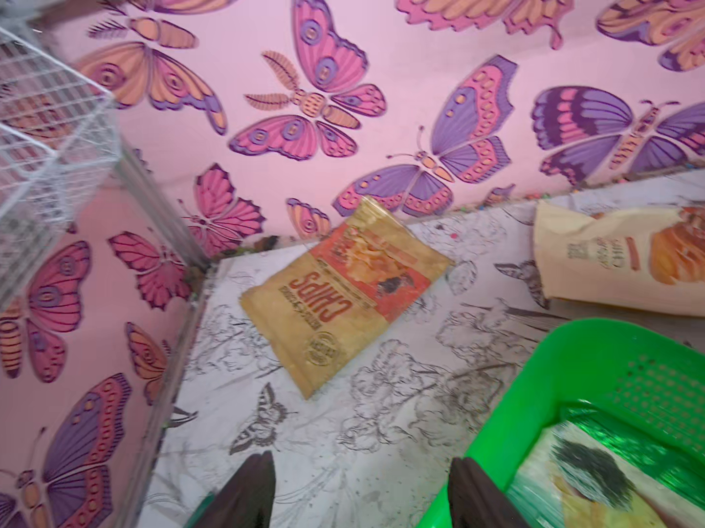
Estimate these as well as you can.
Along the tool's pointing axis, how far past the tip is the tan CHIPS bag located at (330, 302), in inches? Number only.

14.5

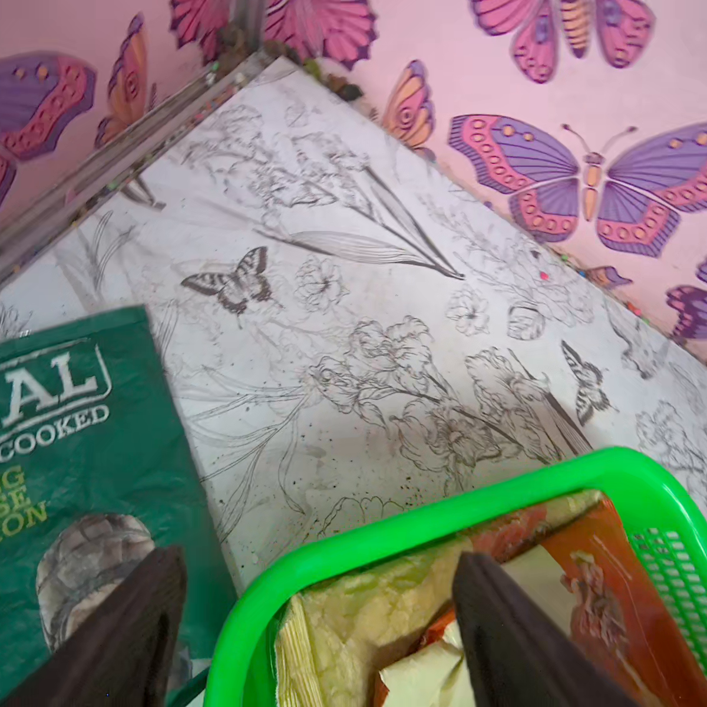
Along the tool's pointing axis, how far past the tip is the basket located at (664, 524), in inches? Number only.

6.0

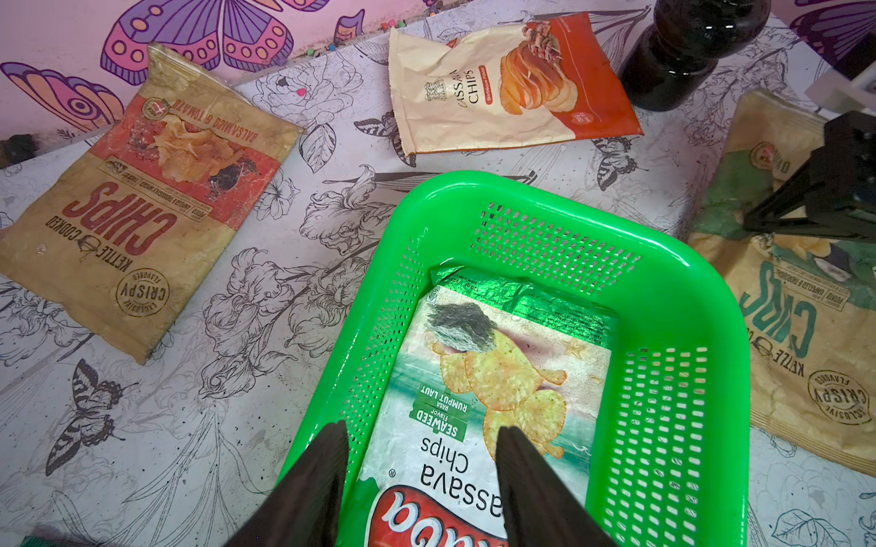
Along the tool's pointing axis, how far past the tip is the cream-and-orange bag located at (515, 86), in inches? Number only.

14.5

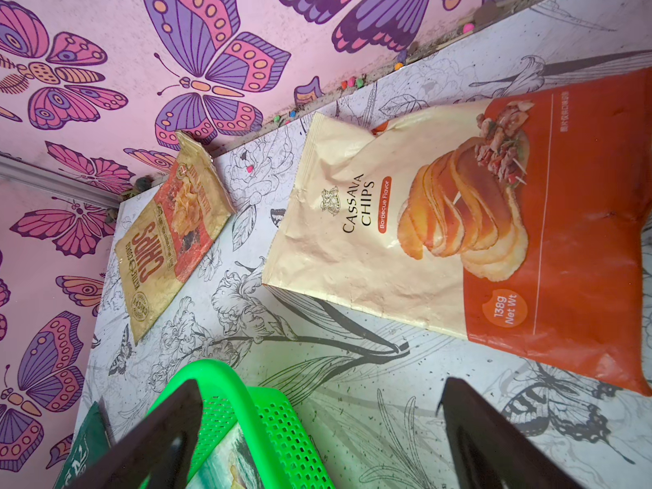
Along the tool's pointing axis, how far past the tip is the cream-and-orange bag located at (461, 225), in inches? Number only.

5.6

